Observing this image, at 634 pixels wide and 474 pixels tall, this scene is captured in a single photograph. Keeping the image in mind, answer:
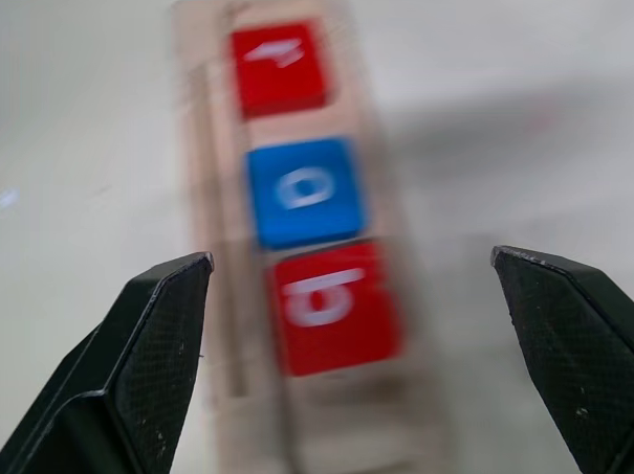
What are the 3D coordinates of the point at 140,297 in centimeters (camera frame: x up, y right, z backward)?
(-1.0, -3.0, -6.9)

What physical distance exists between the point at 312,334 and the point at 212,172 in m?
0.06

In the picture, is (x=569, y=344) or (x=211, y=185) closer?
(x=569, y=344)

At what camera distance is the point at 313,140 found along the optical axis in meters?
0.12

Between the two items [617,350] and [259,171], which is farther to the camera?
[259,171]

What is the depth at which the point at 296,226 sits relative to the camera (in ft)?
0.37

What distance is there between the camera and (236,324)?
0.373 ft

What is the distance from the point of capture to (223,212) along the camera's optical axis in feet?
0.41

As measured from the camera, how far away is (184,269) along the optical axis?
83mm

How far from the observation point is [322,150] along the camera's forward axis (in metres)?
0.12

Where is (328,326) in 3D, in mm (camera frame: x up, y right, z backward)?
(-23, 3, -106)

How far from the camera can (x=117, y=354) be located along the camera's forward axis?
61mm

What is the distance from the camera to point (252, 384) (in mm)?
108

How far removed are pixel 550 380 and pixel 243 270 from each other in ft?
0.26

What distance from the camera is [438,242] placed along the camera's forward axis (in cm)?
12.1

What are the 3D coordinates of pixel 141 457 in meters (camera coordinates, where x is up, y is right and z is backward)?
(-0.035, -0.027, -0.064)

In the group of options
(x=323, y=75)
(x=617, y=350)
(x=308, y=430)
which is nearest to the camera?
(x=617, y=350)

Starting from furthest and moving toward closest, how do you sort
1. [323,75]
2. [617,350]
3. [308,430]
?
1. [323,75]
2. [308,430]
3. [617,350]

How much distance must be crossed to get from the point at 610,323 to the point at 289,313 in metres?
0.07

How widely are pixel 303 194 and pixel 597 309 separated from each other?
0.07 meters

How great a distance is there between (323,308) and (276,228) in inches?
0.98

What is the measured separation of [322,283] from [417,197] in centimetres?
4.2

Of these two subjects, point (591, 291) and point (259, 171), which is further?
point (259, 171)
